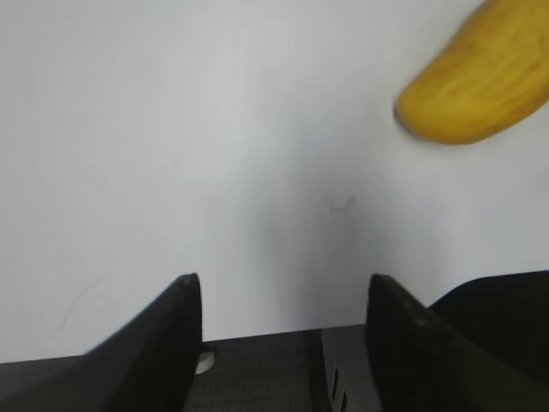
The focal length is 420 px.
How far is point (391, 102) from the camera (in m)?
0.264
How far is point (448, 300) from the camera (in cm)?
28.4
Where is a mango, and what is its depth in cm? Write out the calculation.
Position in the image: (476, 81)
Endpoints: (451, 41), (531, 113)
Size in the image = sqrt((531 - 451)**2 + (113 - 41)**2) = 108 px
Actual size ~ 5.8 cm
Distance from the camera = focal length * actual size / size in the image = 420 * 5.8 / 108 = 22.6 cm
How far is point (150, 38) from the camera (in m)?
0.247
